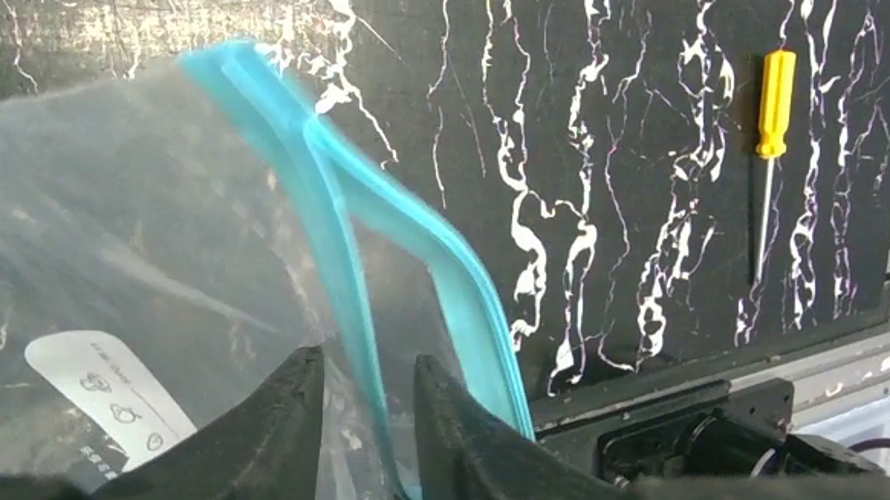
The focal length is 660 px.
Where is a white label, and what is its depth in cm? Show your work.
Location: (87, 363)
Opposite edges: (84, 412), (141, 360)
Size in the image = √((141 - 84)² + (412 - 360)²) = 77 px
Physical size ≈ 3.4 cm
Depth = focal length × physical size / size in the image = 660 × 3.4 / 77 = 29.1 cm
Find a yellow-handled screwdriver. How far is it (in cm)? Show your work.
Location: (780, 61)
Opposite edges: (757, 282), (781, 51)
Size in the image = √((781 - 757)² + (282 - 51)²) = 232 px
Physical size ≈ 16.2 cm
Depth = focal length × physical size / size in the image = 660 × 16.2 / 232 = 46.1 cm
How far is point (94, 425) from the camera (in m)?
0.30
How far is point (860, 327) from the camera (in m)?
0.57
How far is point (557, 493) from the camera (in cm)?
7.3
